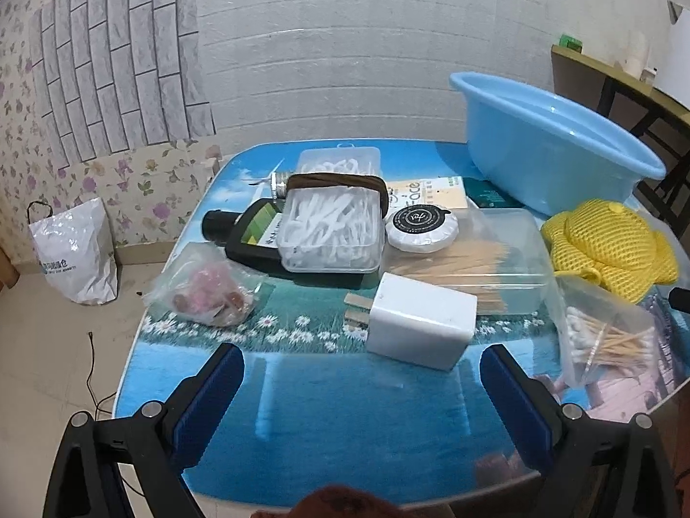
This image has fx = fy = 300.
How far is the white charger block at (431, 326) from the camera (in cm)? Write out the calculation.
True span ~ 4.4 cm
Edge pixels: (369, 310), (472, 337)
Span in the image = sqrt((472 - 369)**2 + (337 - 310)**2) = 106 px
Distance = focal length * true span / span in the image = 300 * 4.4 / 106 = 12.5 cm
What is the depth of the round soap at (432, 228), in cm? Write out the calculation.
True span ~ 3.8 cm
Edge pixels: (386, 228), (458, 228)
Span in the image = 458 - 386 = 72 px
Distance = focal length * true span / span in the image = 300 * 3.8 / 72 = 15.8 cm
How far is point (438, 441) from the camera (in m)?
0.114
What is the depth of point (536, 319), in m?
0.161
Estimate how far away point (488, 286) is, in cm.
13.9
